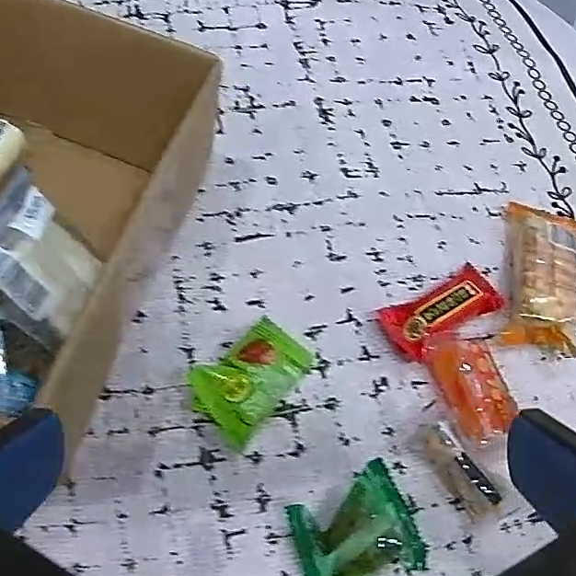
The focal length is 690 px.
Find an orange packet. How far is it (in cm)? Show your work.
Pixel: (471, 385)
Opposite edges: (445, 332), (496, 439)
Size in pixels = √((496 - 445)² + (439 - 332)²) = 119 px
True size ≈ 5.7 cm
Depth = focal length × true size / size in pixels = 690 × 5.7 / 119 = 33.1 cm
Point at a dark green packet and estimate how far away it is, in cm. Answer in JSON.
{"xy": [356, 533], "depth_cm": 26.6}
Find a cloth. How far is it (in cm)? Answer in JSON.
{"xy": [369, 97], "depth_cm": 44.9}
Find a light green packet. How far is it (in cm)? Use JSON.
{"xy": [249, 381], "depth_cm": 29.4}
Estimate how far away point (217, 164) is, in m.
0.400
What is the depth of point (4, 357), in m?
0.261
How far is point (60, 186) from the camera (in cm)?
35.7
